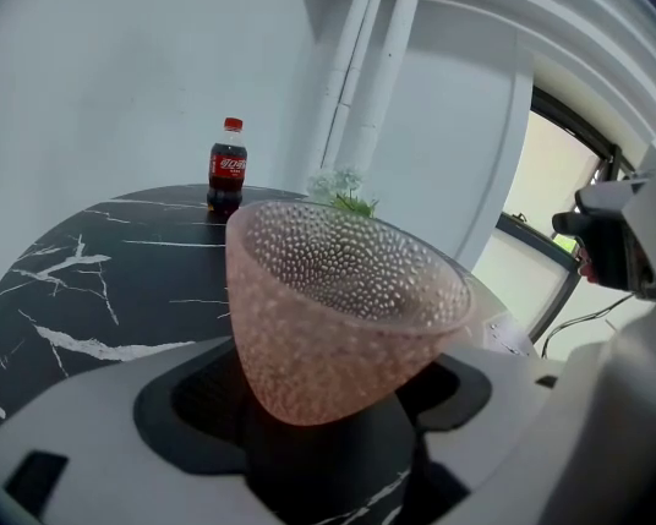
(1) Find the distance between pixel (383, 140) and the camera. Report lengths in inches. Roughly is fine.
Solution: approximately 28 inches
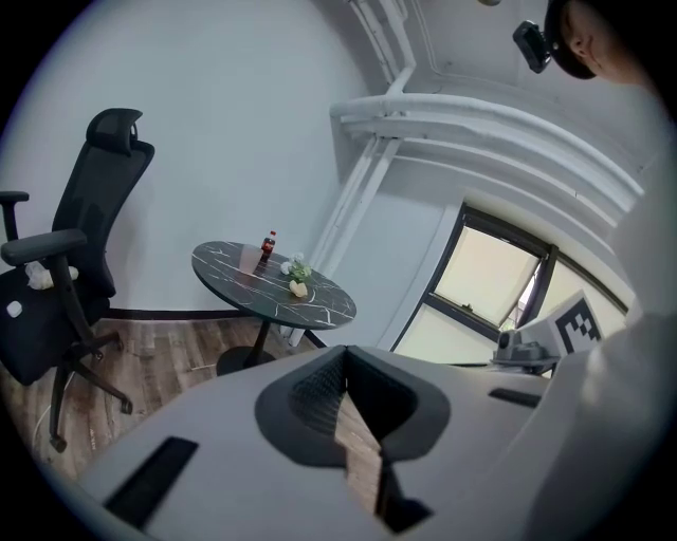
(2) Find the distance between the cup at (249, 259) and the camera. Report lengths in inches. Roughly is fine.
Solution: approximately 21 inches
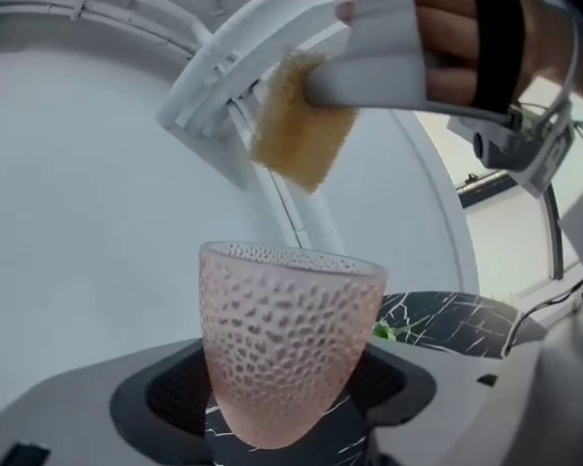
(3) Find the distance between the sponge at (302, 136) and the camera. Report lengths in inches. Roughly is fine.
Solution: approximately 4 inches
